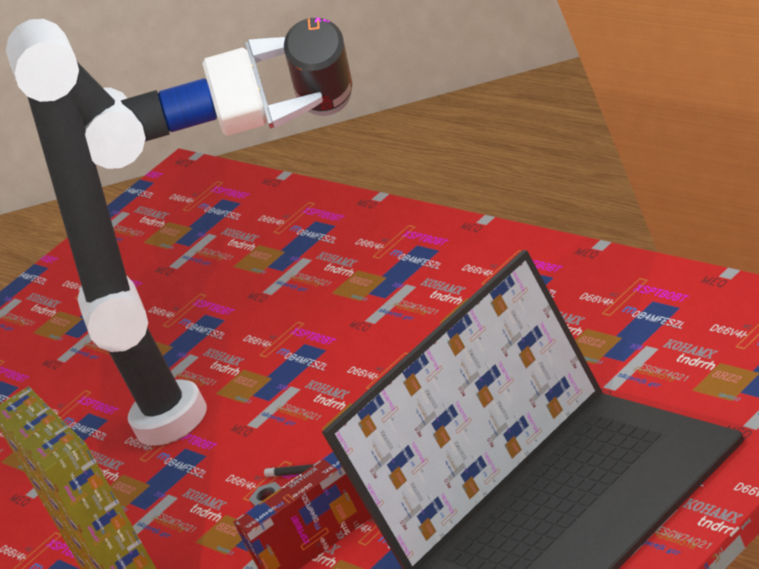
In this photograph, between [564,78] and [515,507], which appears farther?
[564,78]

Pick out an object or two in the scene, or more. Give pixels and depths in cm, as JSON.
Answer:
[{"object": "box", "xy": [302, 517], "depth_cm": 298.9}, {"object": "jar", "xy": [319, 64], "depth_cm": 315.1}]

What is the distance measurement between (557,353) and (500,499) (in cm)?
18.6

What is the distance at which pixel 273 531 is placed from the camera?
297.5cm

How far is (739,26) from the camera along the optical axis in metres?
4.121

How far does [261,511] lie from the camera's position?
298.3 centimetres

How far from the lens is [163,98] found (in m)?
3.195

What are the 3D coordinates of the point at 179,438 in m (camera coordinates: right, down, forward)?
(-0.259, 0.199, 3.342)

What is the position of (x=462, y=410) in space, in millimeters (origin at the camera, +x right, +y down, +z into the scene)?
(93, 142, 2922)

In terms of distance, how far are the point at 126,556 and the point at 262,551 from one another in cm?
16.1

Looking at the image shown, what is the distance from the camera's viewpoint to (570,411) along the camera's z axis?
301.7cm

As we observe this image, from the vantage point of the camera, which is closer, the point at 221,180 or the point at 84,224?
the point at 84,224

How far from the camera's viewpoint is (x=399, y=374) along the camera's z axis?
2.869 m

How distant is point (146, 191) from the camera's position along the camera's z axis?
3.971 meters

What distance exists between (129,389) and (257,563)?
0.426 m

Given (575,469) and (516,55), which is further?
(516,55)

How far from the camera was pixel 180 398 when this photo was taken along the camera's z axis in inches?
132.07

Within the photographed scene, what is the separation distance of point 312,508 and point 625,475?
369 mm
